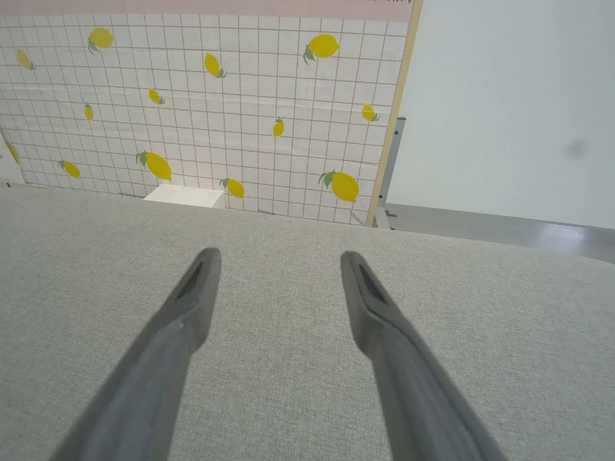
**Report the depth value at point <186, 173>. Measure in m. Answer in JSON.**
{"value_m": 0.96}

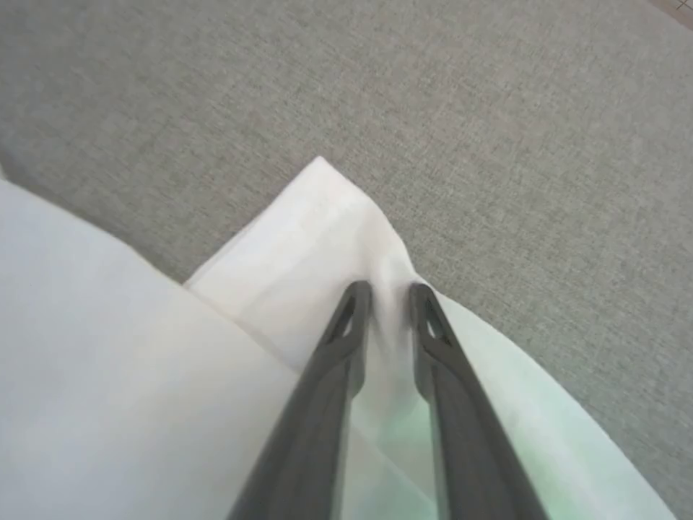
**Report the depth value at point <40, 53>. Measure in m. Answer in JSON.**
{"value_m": 0.10}

